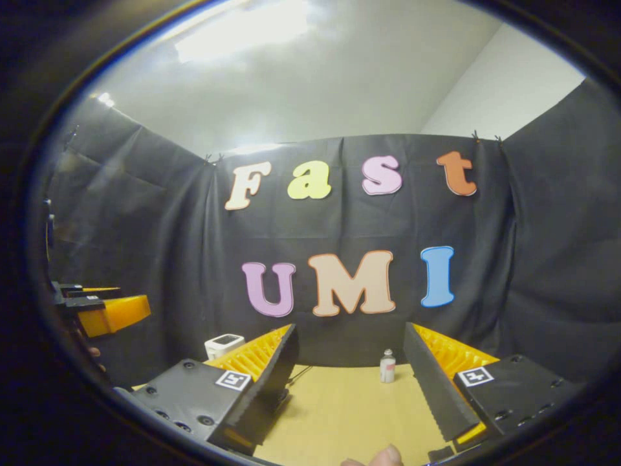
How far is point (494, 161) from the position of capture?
732mm

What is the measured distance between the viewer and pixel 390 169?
89.9 cm

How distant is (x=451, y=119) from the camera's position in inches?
42.73

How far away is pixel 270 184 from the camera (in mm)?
999

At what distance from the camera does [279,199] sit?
0.988m

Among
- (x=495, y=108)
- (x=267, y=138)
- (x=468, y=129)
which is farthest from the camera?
(x=267, y=138)

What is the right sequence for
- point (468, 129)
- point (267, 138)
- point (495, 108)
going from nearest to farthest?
point (495, 108) < point (468, 129) < point (267, 138)

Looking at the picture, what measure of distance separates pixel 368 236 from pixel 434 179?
1.507ft

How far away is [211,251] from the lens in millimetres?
965

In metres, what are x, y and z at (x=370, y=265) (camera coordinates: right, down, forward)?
(0.254, 0.155, 0.840)

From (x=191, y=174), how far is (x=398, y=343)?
1.444 m

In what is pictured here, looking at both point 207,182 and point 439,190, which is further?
point 207,182

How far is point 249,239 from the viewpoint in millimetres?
952

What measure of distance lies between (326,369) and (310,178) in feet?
3.474

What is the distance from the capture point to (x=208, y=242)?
972 mm

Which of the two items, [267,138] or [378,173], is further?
[267,138]

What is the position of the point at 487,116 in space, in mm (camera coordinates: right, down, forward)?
(1038, -868, 718)

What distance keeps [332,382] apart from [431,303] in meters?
0.587

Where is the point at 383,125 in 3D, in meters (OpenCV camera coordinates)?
(0.570, -1.056, 1.462)

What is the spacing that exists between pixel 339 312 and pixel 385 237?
425 millimetres

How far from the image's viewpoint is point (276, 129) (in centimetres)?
137.3

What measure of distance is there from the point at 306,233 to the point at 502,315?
3.612ft

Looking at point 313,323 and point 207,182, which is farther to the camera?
point 207,182
